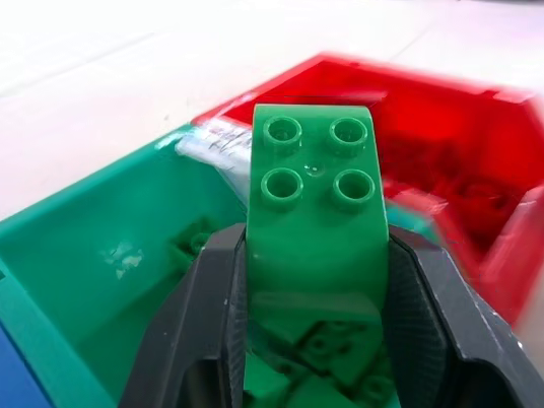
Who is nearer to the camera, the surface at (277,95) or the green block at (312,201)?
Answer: The green block at (312,201), by the look of it.
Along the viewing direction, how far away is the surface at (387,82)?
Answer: 25.6 cm or so.
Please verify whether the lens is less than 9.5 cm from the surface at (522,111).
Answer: nope
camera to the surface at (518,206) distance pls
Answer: Close to 20.6 cm.
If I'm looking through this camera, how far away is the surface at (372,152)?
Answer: Somewhere near 9.9 cm.
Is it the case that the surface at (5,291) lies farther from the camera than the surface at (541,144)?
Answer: nope
